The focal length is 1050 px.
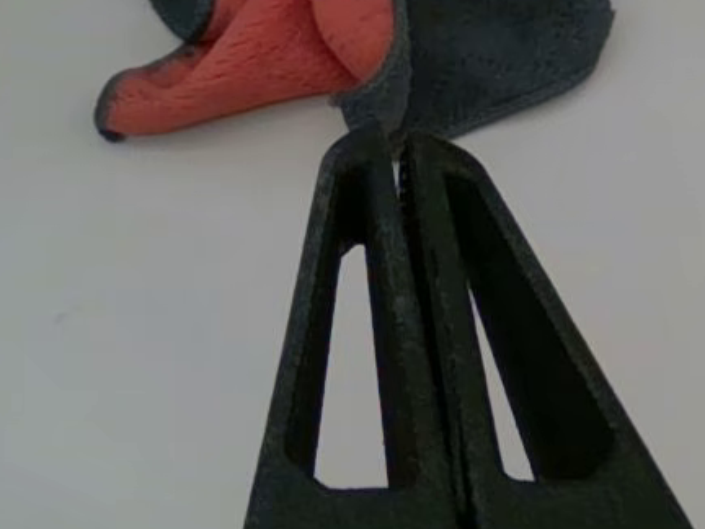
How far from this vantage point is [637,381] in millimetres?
279

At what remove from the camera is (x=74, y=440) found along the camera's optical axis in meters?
0.272

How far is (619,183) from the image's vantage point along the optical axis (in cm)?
30.6

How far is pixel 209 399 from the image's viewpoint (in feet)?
0.909

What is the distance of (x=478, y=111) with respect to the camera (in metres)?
0.308

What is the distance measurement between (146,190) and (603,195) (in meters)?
0.133

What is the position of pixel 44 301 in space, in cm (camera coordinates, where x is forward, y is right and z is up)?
(29.0, -8.5, -1.0)

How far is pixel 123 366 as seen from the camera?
0.922ft

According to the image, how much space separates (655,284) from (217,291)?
120mm

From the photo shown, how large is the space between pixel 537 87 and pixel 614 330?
0.078m

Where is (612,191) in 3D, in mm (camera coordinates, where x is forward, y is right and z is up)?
(305, 75, 21)

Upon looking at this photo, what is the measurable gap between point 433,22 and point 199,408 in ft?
0.421

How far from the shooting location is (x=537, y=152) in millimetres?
312

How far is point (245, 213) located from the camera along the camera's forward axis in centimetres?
30.3

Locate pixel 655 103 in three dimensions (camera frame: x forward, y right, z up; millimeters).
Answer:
(318, 92, 49)

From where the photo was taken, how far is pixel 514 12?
0.316 metres

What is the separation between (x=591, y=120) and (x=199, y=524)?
16.3cm

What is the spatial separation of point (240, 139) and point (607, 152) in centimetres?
10.9
